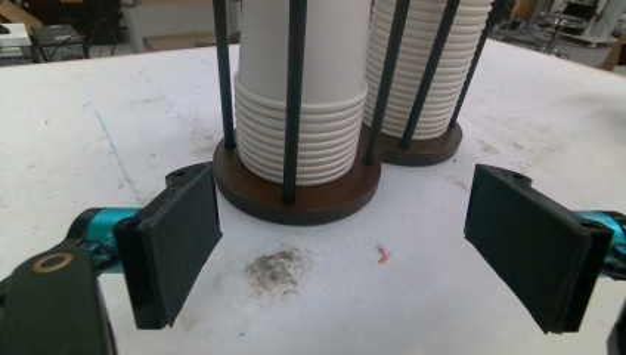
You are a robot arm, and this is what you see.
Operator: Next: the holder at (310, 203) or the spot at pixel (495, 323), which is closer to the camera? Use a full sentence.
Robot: Between the holder at (310, 203) and the spot at pixel (495, 323), the lens is nearest to the spot at pixel (495, 323).
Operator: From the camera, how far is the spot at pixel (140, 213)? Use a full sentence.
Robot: The spot at pixel (140, 213) lies at roughly 2.8 in from the camera.
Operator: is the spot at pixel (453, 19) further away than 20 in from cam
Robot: no
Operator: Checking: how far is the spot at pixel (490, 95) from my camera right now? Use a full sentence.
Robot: The distance between the camera and the spot at pixel (490, 95) comes out to 14.7 in.
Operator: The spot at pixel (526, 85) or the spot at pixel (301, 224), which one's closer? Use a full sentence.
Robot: In this photo, of the spot at pixel (301, 224) and the spot at pixel (526, 85), the one closer to the camera is the spot at pixel (301, 224).
